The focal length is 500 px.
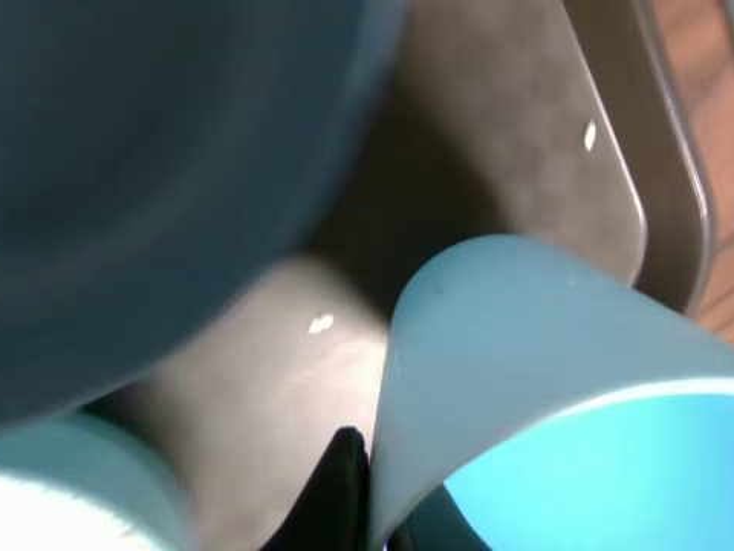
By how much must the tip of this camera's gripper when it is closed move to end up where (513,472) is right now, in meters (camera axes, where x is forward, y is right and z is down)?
(0.021, 0.034, 0.013)

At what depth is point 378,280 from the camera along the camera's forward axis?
15.5cm

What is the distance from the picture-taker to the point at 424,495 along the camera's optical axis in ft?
0.21

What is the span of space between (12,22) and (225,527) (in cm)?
16.1

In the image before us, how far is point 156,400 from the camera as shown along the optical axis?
154 mm

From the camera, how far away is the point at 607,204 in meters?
0.16

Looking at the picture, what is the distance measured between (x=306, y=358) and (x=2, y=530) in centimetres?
8.4

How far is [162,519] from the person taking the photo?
130mm

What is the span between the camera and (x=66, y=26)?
122 mm

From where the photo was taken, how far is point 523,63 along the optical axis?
144 millimetres

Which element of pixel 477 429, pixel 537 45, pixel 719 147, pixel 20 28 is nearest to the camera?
pixel 477 429

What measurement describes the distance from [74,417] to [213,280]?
7.5 cm

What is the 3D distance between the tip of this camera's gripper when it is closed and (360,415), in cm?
7.4

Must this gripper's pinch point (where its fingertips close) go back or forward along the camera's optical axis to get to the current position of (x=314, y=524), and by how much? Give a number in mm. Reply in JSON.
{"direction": "back", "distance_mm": 36}

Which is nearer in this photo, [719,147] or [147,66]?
[147,66]

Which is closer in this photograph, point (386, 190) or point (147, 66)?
point (147, 66)

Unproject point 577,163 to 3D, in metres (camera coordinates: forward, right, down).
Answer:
(0.155, 0.066, -0.035)

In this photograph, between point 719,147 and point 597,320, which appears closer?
point 597,320

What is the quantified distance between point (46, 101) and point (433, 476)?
130 millimetres

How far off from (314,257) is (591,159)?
0.303 ft

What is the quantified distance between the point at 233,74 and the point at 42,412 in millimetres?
92

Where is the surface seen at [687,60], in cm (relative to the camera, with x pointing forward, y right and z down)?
(15.3, 10.1, -6.7)

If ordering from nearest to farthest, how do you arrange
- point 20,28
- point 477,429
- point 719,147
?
point 477,429, point 20,28, point 719,147

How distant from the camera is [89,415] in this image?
0.15 meters

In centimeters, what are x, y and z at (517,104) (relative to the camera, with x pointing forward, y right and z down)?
(14.7, 4.5, -5.1)

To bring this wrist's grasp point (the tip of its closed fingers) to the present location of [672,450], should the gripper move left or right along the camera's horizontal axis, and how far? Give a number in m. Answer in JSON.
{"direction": "right", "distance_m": 0.064}

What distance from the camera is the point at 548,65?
0.14 meters
